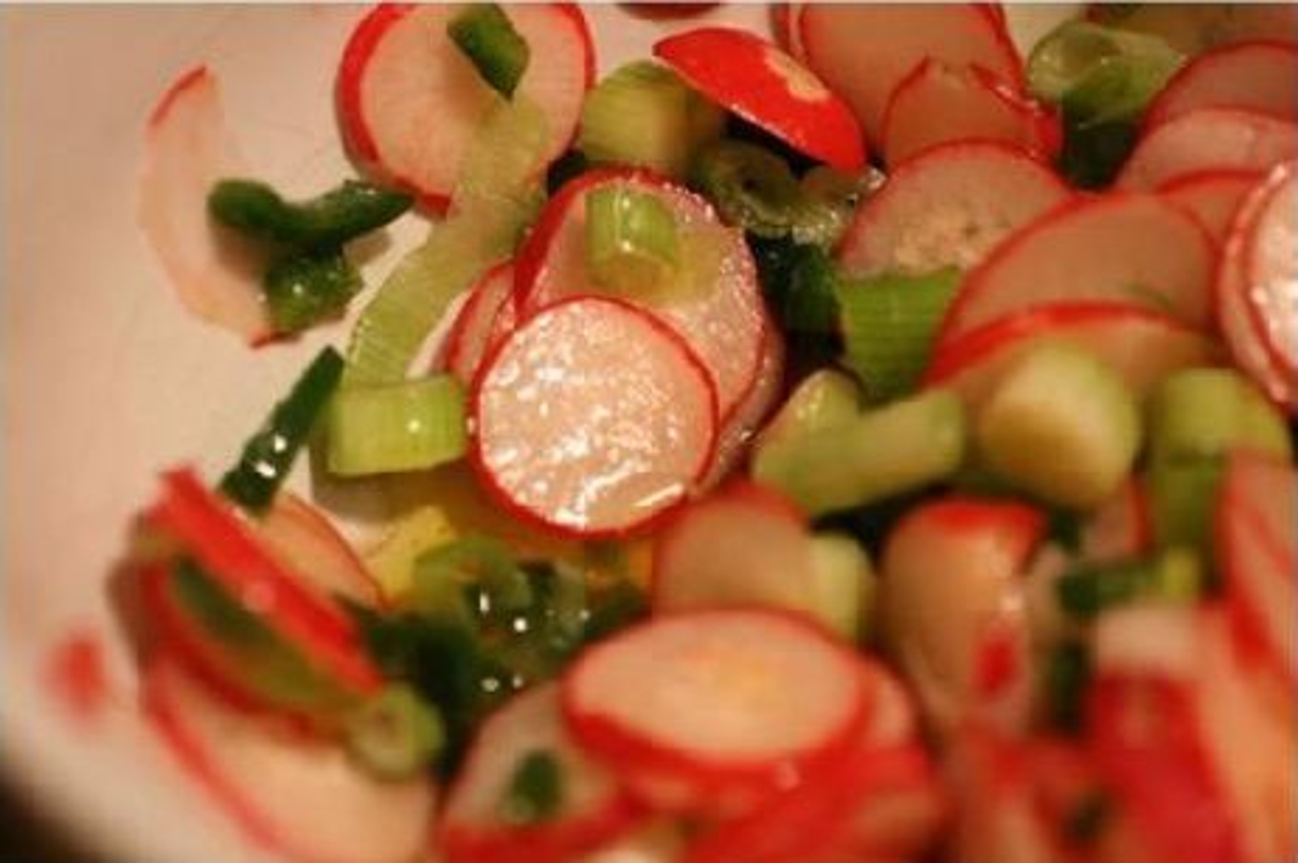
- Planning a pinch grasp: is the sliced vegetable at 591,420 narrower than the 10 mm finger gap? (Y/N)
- N
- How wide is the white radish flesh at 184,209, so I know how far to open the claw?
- 12 mm
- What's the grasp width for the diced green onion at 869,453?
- 8 mm
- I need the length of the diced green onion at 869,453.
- 21 mm
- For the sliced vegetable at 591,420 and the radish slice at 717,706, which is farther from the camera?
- The sliced vegetable
